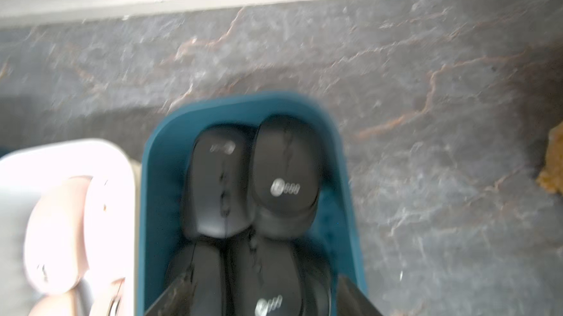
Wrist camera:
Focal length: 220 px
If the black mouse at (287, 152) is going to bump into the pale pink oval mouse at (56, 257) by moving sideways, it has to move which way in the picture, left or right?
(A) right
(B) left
B
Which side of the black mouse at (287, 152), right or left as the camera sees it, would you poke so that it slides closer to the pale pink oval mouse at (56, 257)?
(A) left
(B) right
B
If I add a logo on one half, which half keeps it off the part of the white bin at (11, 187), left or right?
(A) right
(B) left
A
